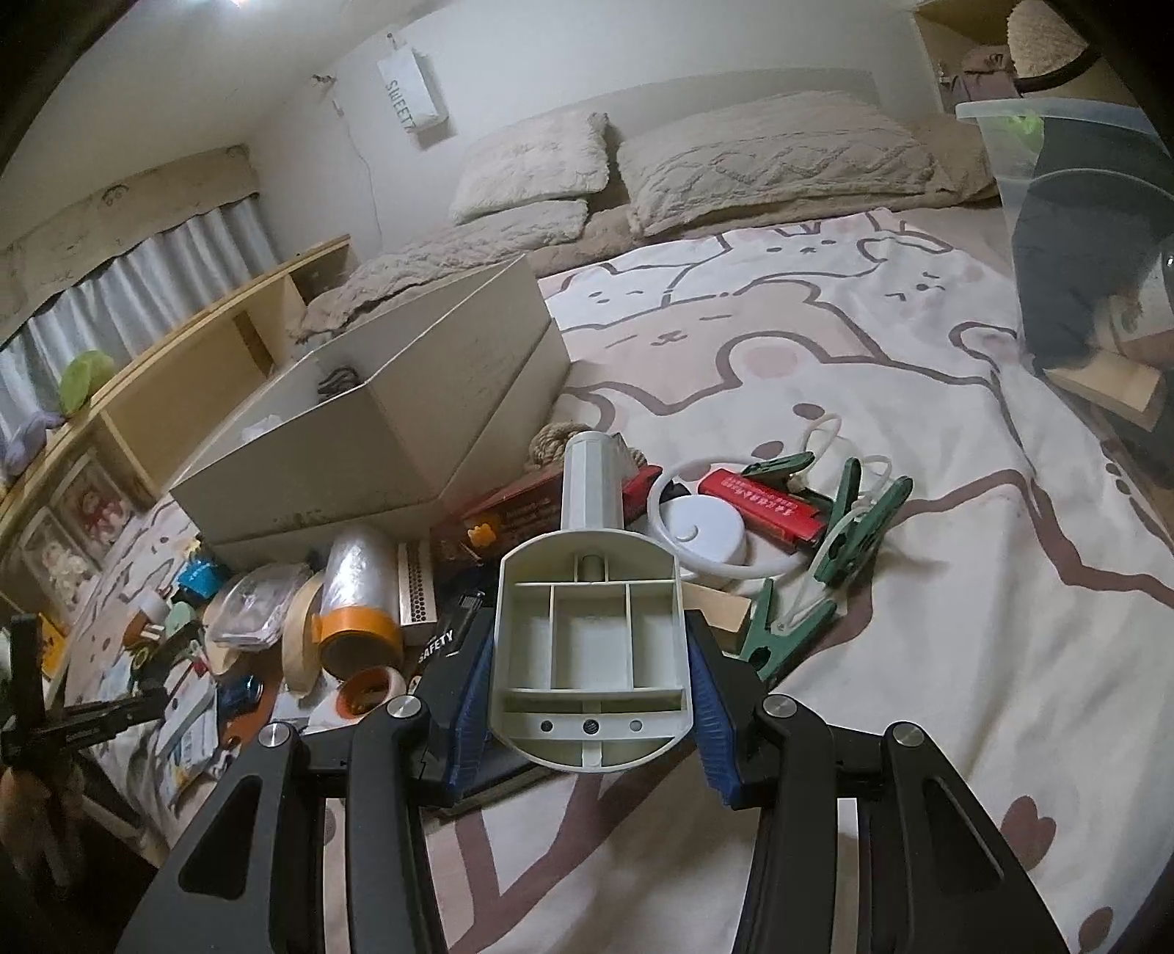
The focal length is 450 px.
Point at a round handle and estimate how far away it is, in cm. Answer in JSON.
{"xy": [591, 632], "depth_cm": 10.9}
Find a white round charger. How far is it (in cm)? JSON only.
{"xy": [698, 529], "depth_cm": 19.5}
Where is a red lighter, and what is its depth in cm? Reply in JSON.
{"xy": [764, 507], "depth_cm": 19.0}
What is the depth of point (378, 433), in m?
0.20
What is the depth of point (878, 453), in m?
0.20
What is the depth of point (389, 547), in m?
0.23
